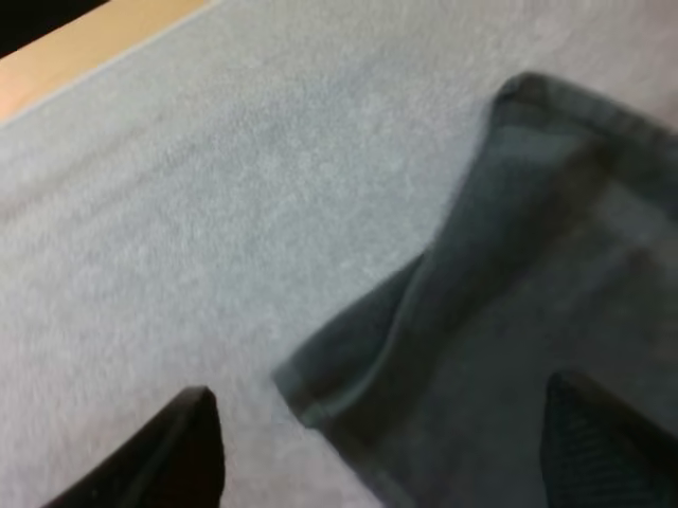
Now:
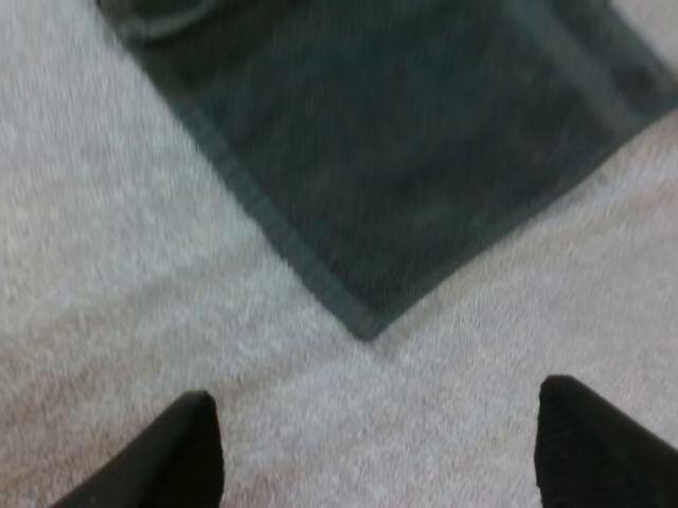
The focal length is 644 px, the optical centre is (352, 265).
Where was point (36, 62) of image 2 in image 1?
[237, 461]
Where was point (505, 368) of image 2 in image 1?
out of view
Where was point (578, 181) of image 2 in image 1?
out of view
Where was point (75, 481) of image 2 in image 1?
out of view
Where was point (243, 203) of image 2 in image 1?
out of view
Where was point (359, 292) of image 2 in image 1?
out of view
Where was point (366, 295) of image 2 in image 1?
out of view
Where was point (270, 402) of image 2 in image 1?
out of view
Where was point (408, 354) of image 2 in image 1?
out of view
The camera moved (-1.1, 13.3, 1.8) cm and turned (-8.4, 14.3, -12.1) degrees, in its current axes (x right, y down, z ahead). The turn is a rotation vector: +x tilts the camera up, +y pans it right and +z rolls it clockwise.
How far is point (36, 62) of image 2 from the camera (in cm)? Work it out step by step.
Same point in image 1: (237, 461)
Lens distortion: small
Without the rotation = (237, 461) rotated by (8.4, -14.3, 12.1) degrees = (35, 327)
Parallax in y = 327 - 62 = 265 px
Pixels from centre = 327 - 265 = 62 px
Depth = (focal length * move down - pixels from centre * move ahead) / parallax = (644 * 13.3 - 62 * 1.8) / 265 = (8565.2 - 111.6) / 265 = 8453.6 / 265 = 31.9 cm
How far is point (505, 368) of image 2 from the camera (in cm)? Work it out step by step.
Same point in image 1: out of view, so can't triangulate
Depth by eye: about 34.1 cm
